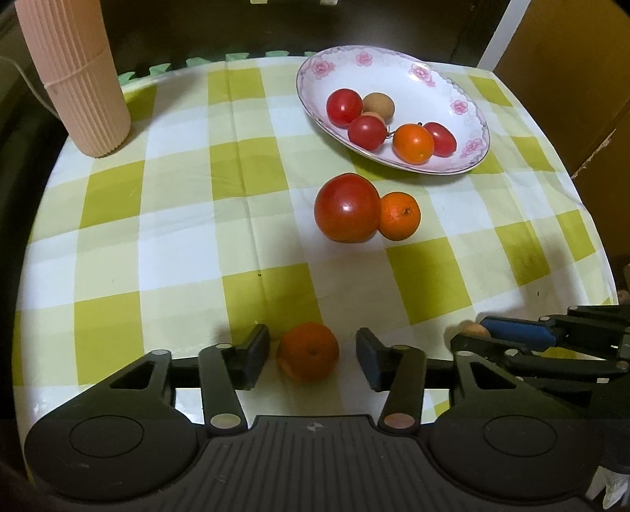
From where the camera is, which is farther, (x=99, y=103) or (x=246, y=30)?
(x=246, y=30)

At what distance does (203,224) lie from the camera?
7.39 inches

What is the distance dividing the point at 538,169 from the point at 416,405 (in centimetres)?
34.4

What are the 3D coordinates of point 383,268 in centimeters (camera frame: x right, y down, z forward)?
(4.7, 0.1, 19.5)

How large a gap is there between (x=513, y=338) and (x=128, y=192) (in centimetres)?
29.0

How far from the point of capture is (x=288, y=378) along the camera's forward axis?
16.0cm

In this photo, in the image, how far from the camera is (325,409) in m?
0.156

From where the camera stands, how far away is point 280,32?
0.826ft

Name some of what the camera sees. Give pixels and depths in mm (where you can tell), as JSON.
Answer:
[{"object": "ribbed pink cylinder", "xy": [75, 75]}, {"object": "small orange", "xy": [308, 351], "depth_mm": 140}, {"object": "big red tomato", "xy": [347, 207], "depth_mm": 169}]

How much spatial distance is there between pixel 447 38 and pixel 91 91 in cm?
39.6

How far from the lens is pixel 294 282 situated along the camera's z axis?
183 millimetres

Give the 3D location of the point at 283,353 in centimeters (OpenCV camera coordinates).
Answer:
(-1.5, 4.4, 14.4)

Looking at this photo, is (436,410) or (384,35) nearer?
(436,410)

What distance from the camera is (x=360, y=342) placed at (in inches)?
5.17

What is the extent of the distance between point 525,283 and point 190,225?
0.271 metres

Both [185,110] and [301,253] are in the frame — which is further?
[185,110]

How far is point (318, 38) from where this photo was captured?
0.870ft

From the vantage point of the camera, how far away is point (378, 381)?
0.102m
